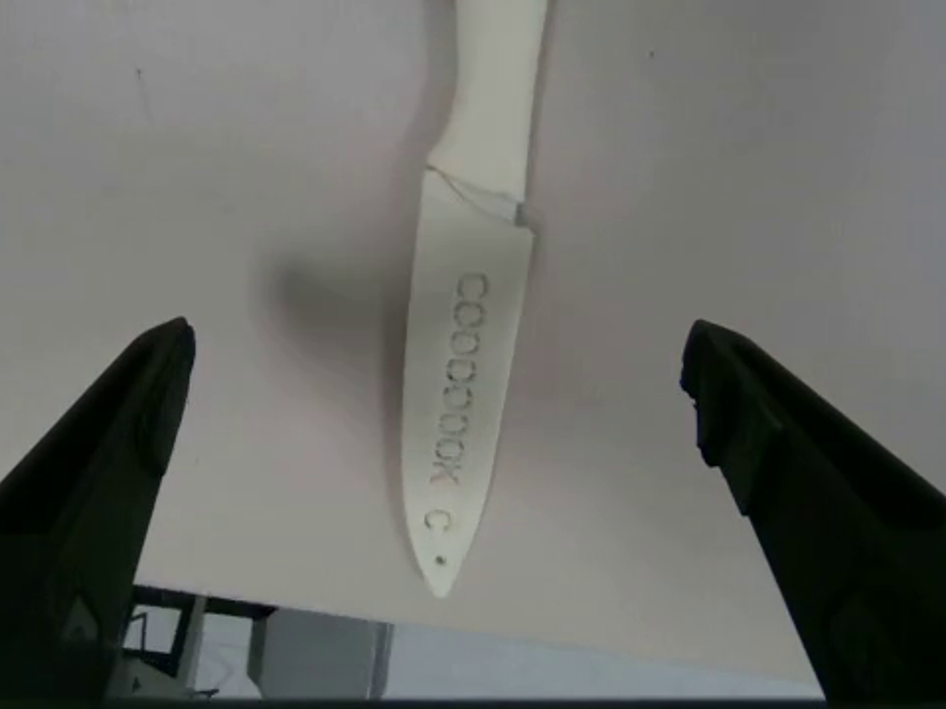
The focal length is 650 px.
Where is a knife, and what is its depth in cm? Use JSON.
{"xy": [473, 249], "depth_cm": 14.2}
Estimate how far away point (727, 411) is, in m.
0.11
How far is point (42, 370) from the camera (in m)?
0.16
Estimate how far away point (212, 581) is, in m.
0.18
